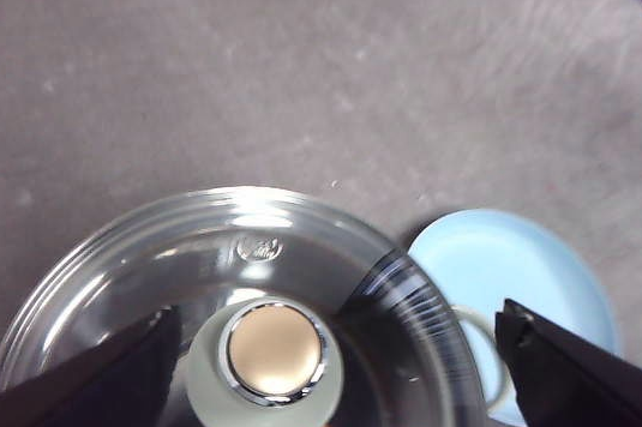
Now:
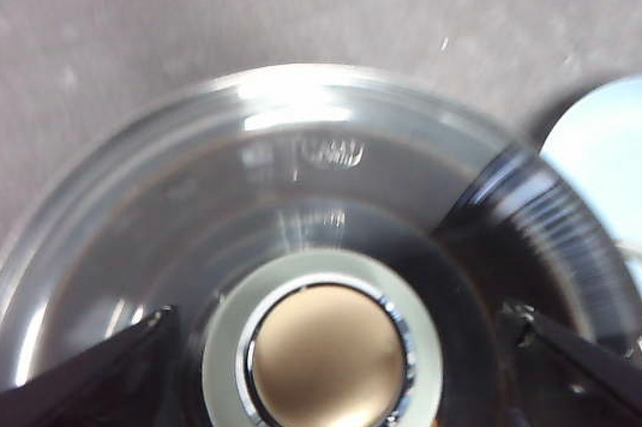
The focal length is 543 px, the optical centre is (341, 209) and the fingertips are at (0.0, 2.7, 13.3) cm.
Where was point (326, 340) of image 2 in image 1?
[275, 336]
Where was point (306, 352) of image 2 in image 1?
[262, 342]
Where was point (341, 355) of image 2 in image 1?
[283, 345]
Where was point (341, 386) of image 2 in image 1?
[282, 363]
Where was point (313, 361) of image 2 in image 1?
[266, 348]
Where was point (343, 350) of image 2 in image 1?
[285, 343]
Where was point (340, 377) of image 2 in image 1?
[282, 357]
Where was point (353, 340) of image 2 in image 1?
[291, 337]
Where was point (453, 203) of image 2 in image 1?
[350, 292]
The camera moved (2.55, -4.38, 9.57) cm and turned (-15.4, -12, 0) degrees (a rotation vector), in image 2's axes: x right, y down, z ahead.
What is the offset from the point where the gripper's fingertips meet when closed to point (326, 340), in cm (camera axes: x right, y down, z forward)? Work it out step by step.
Same point in image 1: (275, 336)
Lens distortion: small
Corrected for the turn = (275, 336) rotated by (15.4, 12, 0) degrees = (390, 187)
Disparity in y = 187 - 340 = -153 px
Pixels from centre = 187 - 209 = -22 px
Depth = (focal length × move down - pixels from centre × move ahead) / disparity = (543 × (-4.38) - (-22) × 9.57) / (-153) = (-2378.34 - (-210.54)) / (-153) = -2167.8 / (-153) = 14.2 cm
Right of the camera = (x - centre x) × depth / focal length = (326 - 341) × 14.2 / 543 = -0.4 cm
Down from the camera = (y - centre y) × depth / focal length = (340 - 209) × 14.2 / 543 = 3.4 cm
Offset = (right, down, depth) - fingertips = (-0.4, 3.4, 14.2) - (0.0, 2.7, 13.3) = (-0.4, 0.7, 0.9) cm
Between the fingers? maybe
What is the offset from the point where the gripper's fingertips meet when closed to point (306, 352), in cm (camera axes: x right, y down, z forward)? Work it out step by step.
Same point in image 1: (262, 342)
Lens distortion: small
Corrected for the turn = (262, 342) rotated by (15.4, 12, 0) degrees = (378, 193)
Disparity in y = 193 - 352 = -159 px
Pixels from centre = 193 - 209 = -16 px
Depth = (focal length × move down - pixels from centre × move ahead) / disparity = (543 × (-4.38) - (-16) × 9.57) / (-159) = (-2378.34 - (-153.12)) / (-159) = -2225.22 / (-159) = 14.0 cm
Right of the camera = (x - centre x) × depth / focal length = (306 - 341) × 14.0 / 543 = -0.9 cm
Down from the camera = (y - centre y) × depth / focal length = (352 - 209) × 14.0 / 543 = 3.7 cm
Offset = (right, down, depth) - fingertips = (-0.9, 3.7, 14.0) - (0.0, 2.7, 13.3) = (-0.9, 1.0, 0.7) cm
Between the fingers? maybe
